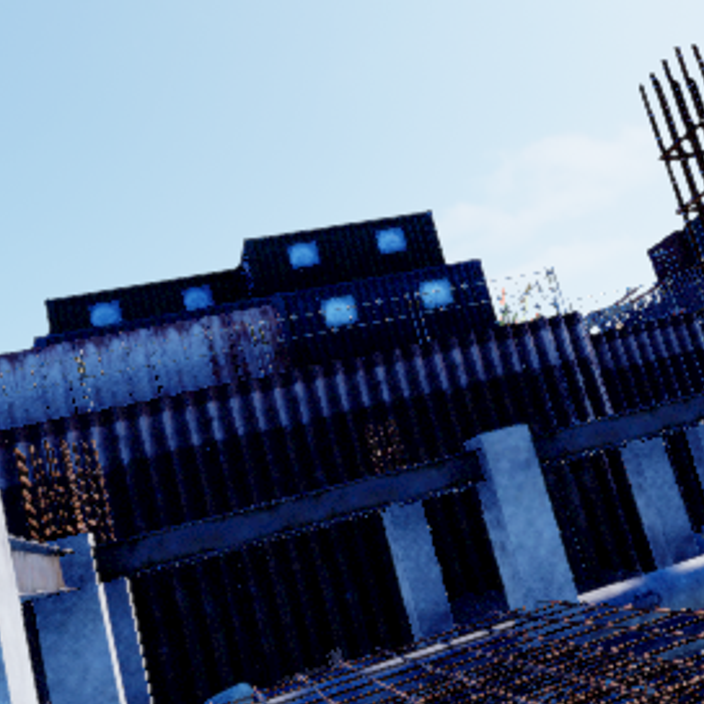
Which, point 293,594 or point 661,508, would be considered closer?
point 661,508

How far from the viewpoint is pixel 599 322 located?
38948mm

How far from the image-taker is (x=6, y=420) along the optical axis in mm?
20216

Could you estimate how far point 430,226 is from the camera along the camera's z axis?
26.6 metres

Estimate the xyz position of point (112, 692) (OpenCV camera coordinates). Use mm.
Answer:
(-2304, 3329, 8176)

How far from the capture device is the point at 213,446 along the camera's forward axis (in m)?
18.6

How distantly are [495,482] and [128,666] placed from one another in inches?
273

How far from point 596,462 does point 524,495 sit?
11.6 metres

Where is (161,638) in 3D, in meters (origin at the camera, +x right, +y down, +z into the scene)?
(-3.88, 5.95, 17.34)

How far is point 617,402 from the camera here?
25.3 meters

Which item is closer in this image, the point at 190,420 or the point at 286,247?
the point at 190,420

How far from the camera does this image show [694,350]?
26.4 meters

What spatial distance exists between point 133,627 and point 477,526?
8.98m

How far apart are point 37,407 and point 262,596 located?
23.9 ft

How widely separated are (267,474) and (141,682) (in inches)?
254

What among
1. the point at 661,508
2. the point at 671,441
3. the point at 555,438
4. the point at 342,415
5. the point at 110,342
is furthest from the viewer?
the point at 671,441

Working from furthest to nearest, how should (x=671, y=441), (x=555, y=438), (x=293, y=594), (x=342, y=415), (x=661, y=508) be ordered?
(x=671, y=441) → (x=342, y=415) → (x=293, y=594) → (x=661, y=508) → (x=555, y=438)

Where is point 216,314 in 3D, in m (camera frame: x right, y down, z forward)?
(-3.47, -0.95, 21.91)

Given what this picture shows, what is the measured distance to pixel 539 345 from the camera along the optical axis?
820 inches

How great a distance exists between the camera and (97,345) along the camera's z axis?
69.2 feet

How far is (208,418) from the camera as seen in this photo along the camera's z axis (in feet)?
61.5

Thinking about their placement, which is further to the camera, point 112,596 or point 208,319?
point 208,319

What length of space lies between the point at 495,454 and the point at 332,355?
12.9m
